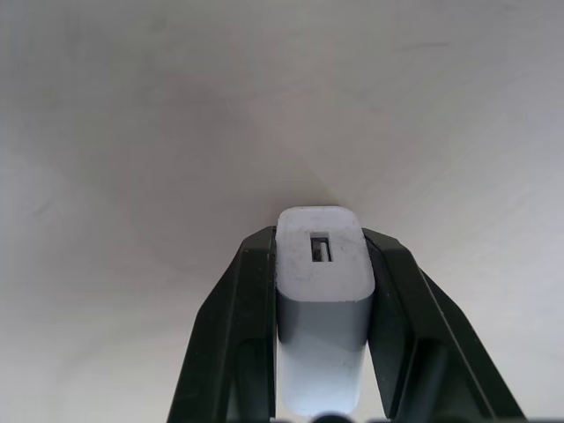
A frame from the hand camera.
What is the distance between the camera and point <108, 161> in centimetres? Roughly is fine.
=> 9
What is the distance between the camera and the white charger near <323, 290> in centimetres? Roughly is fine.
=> 8
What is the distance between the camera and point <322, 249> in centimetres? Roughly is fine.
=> 9
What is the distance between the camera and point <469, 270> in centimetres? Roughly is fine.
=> 12
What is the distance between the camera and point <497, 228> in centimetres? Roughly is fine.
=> 11
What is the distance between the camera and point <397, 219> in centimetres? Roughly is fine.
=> 10
